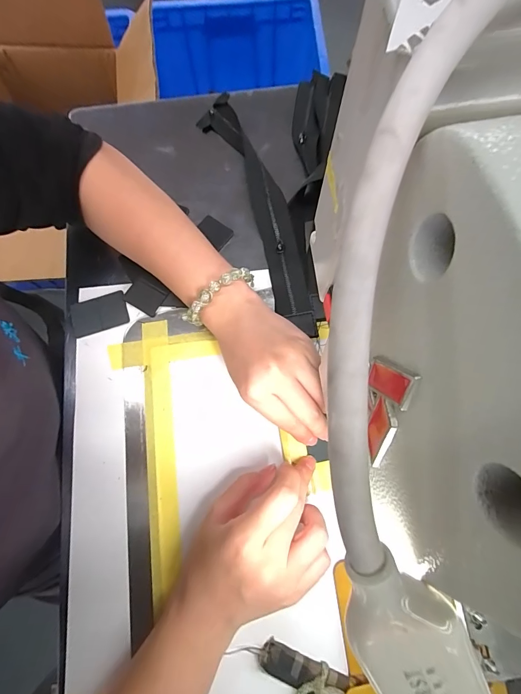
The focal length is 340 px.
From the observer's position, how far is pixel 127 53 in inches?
26.43

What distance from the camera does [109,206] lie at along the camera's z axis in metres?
0.276

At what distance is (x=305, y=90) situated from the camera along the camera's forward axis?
381 mm

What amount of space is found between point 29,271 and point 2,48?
1.648ft

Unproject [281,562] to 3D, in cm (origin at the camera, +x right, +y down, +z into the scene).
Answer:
(1.3, 13.8, 21.6)

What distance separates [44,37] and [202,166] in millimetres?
573

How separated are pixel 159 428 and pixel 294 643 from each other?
19.5cm

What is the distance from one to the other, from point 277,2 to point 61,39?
434 millimetres

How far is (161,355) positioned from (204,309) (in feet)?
0.227

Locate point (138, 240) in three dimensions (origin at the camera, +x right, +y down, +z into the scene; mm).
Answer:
(-102, -89, 283)

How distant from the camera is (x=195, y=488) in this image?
286mm

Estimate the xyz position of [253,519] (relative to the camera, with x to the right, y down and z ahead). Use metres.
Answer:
(-0.005, 0.109, 0.214)

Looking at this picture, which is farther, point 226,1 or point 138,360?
point 226,1

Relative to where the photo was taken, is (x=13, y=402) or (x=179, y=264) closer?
(x=13, y=402)

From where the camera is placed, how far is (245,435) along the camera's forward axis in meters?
0.295

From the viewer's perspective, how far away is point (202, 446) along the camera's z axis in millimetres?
295

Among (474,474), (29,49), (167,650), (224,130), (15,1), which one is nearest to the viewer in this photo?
(474,474)

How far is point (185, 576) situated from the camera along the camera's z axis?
0.785 ft

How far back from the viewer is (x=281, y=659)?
9.77 inches

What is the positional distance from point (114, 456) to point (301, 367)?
18.5cm

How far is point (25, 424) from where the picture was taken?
0.243m

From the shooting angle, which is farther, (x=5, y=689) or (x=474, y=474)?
(x=5, y=689)

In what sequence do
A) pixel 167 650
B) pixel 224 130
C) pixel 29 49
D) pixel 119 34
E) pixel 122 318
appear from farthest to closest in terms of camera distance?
pixel 119 34, pixel 29 49, pixel 224 130, pixel 122 318, pixel 167 650
